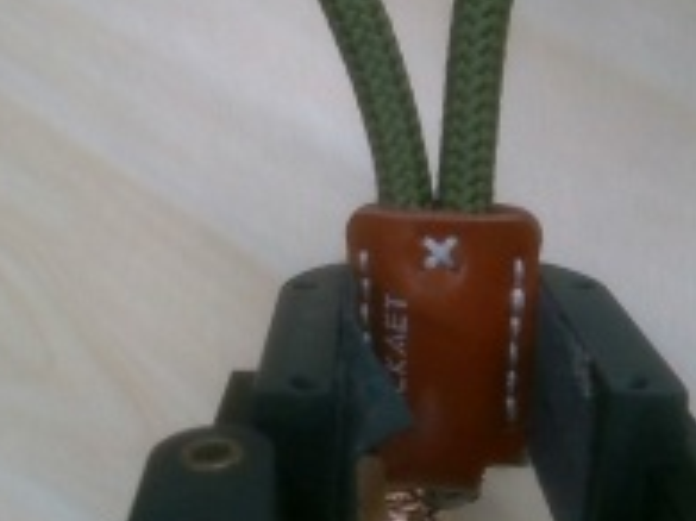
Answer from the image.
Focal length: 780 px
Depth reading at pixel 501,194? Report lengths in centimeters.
17.0 cm

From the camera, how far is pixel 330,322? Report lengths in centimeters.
8.1 cm

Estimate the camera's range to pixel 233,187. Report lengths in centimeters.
18.0 cm

